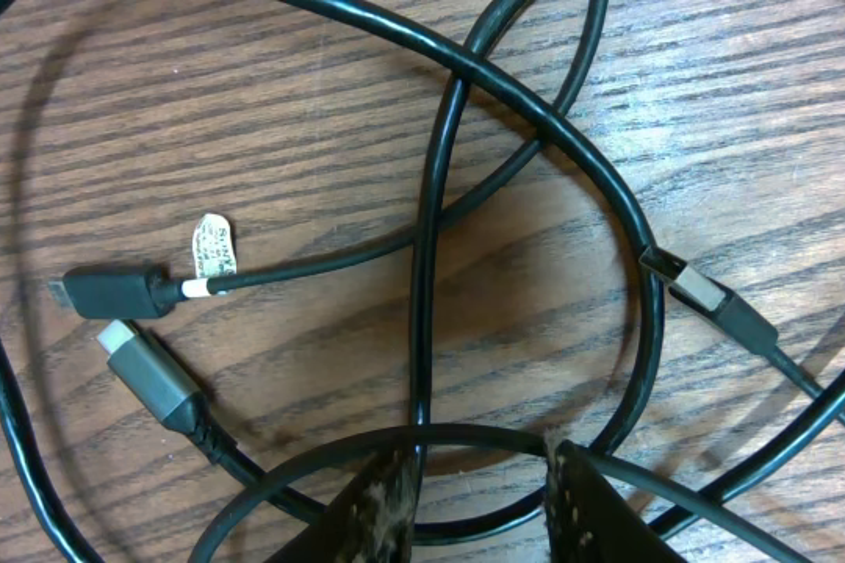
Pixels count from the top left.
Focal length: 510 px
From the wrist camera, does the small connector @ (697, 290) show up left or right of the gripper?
right
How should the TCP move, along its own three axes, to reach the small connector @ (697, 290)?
right: 4.0 cm, then up: 3.0 cm, then forward: 1.3 cm
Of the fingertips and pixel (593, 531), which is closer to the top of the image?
the fingertips
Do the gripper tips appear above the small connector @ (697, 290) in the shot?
no
